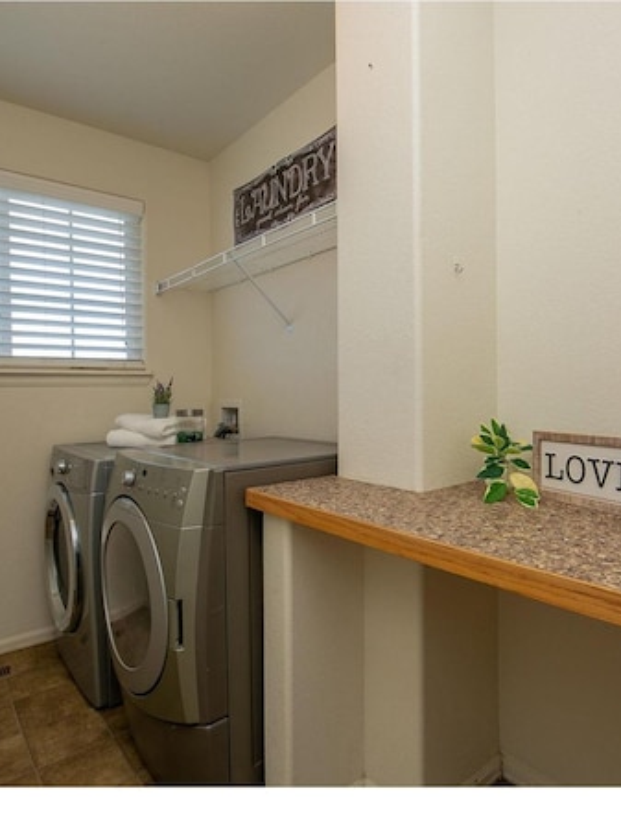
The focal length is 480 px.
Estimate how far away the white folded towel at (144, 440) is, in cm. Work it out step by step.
Endpoints: (105, 437), (176, 437)
Physical span ≈ 29.3 cm
Span in pixels = 176 − 105 = 71 px
Depth = focal length × physical span / span in pixels = 480 × 29.3 / 71 = 198.1 cm
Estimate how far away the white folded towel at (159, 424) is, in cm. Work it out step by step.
Endpoints: (114, 424), (204, 428)
Physical span ≈ 37.1 cm
Span in pixels = √((204 − 114)² + (428 − 424)²) = 90 px
Depth = focal length × physical span / span in pixels = 480 × 37.1 / 90 = 197.9 cm
